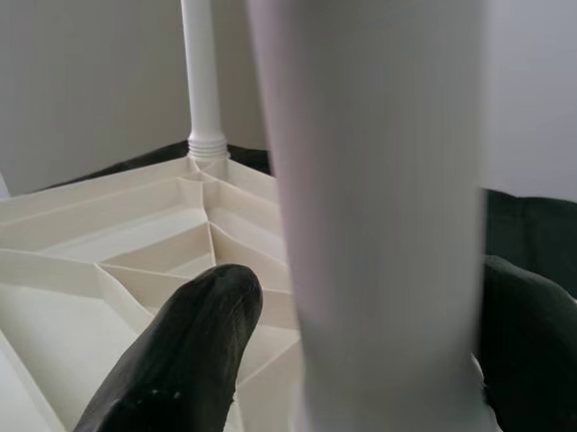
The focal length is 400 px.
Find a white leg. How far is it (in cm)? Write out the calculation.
Location: (207, 142)
Edge pixels: (187, 80), (216, 79)
Apparent size = √((216 - 187)² + (80 - 79)²) = 29 px
Actual size ≈ 3.3 cm
Depth = focal length × actual size / apparent size = 400 × 3.3 / 29 = 45.5 cm
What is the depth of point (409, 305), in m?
0.069
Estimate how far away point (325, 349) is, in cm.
7.9
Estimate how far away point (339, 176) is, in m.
0.063
